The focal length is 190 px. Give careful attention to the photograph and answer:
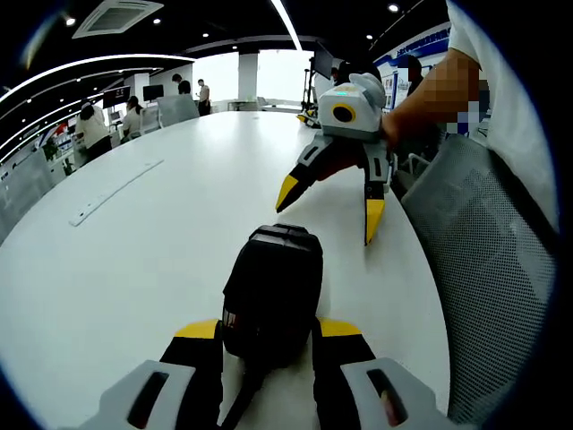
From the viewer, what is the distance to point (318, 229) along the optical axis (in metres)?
0.241

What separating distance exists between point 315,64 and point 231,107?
3666 millimetres

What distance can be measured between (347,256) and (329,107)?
17.1cm

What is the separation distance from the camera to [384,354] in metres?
0.117

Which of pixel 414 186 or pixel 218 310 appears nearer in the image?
pixel 218 310

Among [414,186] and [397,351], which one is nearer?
[397,351]

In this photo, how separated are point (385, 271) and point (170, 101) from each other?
1815 millimetres

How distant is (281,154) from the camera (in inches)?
18.36

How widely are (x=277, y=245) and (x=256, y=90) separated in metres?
5.681

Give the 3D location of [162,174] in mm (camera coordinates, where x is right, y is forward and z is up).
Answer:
(-257, 359, 116)

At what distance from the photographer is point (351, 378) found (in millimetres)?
47

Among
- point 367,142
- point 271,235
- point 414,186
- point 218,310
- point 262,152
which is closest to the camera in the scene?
point 271,235

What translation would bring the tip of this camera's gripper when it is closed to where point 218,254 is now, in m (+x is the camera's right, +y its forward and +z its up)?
(-0.068, 0.082, 0.028)

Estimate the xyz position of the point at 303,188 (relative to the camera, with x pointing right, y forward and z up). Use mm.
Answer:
(35, 248, 50)

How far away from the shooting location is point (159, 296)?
0.489 ft

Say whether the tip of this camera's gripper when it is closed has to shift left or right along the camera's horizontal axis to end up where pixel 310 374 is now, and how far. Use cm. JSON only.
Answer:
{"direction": "right", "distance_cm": 2.1}

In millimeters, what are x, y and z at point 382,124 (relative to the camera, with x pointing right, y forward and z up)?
(150, 214, 145)

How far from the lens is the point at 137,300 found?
14.0cm

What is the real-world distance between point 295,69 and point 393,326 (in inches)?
223.07

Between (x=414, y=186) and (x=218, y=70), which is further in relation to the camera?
(x=218, y=70)

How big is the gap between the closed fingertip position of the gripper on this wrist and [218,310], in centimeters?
6.6

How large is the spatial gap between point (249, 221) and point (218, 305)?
120mm

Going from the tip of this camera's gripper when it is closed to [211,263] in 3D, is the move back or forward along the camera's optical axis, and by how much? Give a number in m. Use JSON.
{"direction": "forward", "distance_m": 0.072}

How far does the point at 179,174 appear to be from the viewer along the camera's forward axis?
355 mm

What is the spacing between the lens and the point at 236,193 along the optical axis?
0.298m

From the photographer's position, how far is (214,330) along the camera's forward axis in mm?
87

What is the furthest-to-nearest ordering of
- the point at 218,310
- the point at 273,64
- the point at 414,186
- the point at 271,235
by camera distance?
the point at 273,64 > the point at 414,186 > the point at 218,310 > the point at 271,235
